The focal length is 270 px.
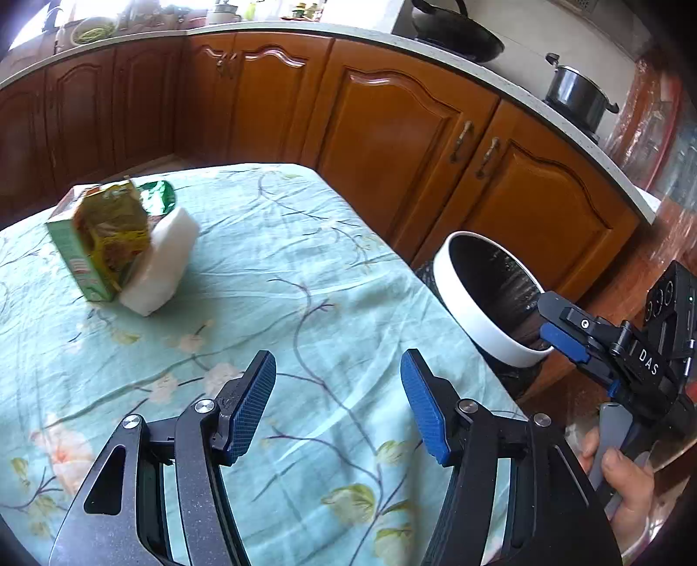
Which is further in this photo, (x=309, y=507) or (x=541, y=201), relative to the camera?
(x=541, y=201)

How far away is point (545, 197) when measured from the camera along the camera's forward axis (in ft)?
1.445

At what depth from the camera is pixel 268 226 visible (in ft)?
0.891

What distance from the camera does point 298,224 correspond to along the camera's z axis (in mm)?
285

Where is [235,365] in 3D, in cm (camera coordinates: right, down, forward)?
(-6.7, 5.3, 16.6)

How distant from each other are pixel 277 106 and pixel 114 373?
2.797 feet

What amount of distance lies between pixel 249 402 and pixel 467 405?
0.073 m

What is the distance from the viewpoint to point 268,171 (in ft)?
1.141

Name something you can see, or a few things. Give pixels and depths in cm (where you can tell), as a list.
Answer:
- pot (574, 93)
- light green flowered cloth (283, 270): 23.5 cm
- yellow crumpled wrapper (111, 230): 12.4 cm
- green wrapper (157, 198): 20.4 cm
- white-rimmed bin (474, 304): 23.0 cm
- wok (458, 32)

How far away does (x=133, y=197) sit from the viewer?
0.131m

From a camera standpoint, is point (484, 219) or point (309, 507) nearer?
point (309, 507)

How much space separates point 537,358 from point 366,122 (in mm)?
637

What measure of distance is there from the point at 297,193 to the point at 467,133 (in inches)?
16.86

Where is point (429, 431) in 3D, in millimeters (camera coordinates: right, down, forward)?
(31, 48, 76)

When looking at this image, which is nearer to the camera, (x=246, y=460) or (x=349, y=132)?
(x=246, y=460)

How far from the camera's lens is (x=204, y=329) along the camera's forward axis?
17.6cm

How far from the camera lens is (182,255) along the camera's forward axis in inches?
6.66

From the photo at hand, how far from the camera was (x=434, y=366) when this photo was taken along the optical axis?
0.202m
